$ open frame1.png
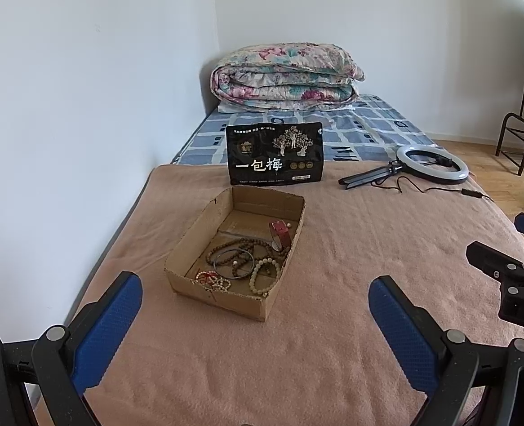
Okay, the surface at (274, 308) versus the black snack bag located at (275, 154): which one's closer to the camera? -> the surface at (274, 308)
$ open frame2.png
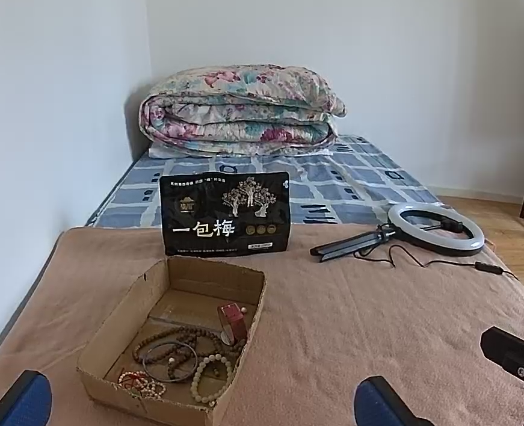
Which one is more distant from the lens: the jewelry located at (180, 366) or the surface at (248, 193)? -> the surface at (248, 193)
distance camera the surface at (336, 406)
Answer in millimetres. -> 385mm
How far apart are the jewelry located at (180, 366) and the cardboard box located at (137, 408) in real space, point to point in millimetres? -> 99mm
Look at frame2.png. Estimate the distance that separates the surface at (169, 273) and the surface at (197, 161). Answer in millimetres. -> 766mm
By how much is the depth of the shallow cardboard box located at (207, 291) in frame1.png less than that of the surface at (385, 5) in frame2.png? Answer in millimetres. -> 1208mm
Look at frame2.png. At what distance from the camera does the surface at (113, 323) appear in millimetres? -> 428mm
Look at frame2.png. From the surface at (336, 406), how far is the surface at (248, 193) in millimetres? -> 399mm
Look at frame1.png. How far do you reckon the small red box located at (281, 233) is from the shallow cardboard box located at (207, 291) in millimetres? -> 159mm
